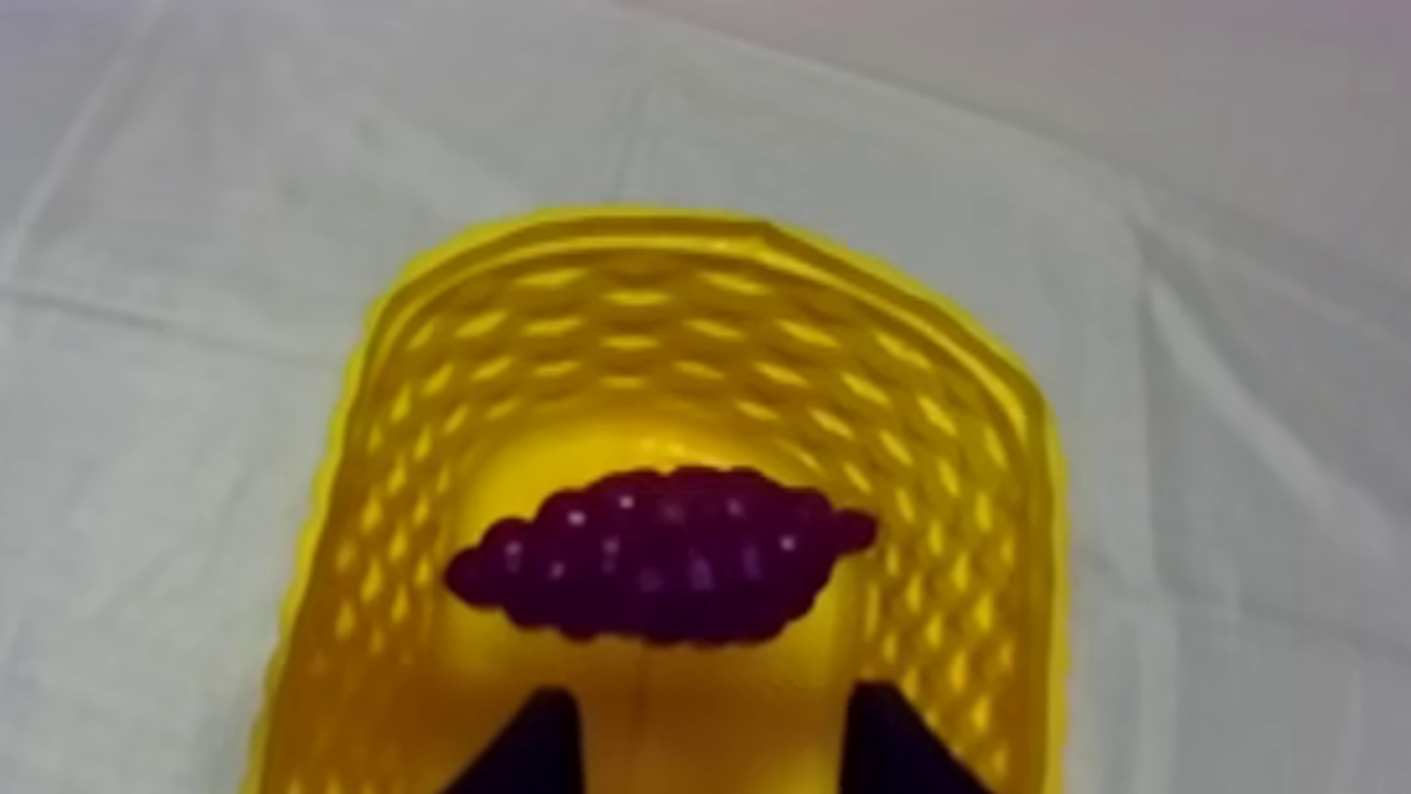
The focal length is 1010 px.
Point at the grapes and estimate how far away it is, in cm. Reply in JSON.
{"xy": [665, 556], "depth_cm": 27.2}
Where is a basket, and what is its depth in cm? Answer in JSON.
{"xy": [398, 520], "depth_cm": 25.5}
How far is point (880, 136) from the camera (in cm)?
41.4
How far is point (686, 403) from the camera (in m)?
0.323
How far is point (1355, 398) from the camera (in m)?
0.430
